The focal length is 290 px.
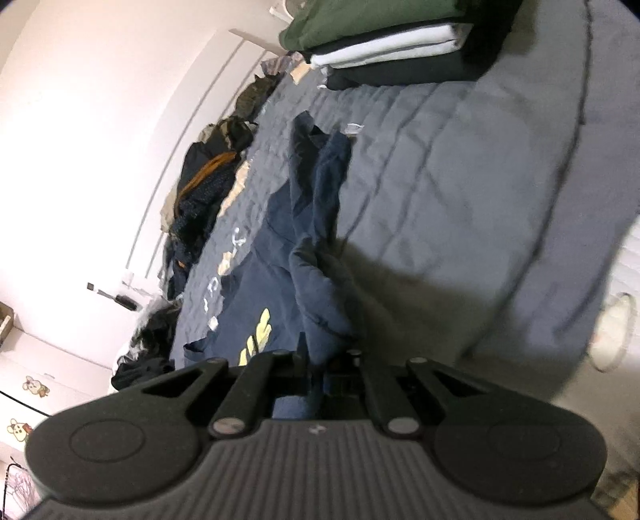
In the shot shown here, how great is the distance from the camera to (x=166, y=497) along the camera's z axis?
0.033 metres

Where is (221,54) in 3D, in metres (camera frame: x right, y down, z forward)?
(-0.590, -1.331, 1.433)

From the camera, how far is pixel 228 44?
1.415 metres

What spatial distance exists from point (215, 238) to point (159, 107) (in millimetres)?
1277

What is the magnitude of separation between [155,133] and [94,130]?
46.4 centimetres

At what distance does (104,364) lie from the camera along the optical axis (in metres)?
2.151

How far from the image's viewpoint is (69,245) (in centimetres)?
163.3

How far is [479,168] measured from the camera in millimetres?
180

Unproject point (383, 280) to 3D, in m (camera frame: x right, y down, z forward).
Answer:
(0.053, 0.010, 0.231)

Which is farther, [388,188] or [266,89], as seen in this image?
[266,89]

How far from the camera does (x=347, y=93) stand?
0.435m

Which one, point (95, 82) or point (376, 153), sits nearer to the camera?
point (376, 153)

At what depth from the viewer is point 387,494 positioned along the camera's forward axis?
0.123 feet

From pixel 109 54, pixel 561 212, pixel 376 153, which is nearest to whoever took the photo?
pixel 561 212

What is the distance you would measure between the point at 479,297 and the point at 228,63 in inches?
76.62

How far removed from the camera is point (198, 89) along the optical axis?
148.6cm

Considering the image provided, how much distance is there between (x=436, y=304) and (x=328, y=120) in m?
0.387

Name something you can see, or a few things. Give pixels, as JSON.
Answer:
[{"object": "crumpled navy printed shirt", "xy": [279, 280]}]
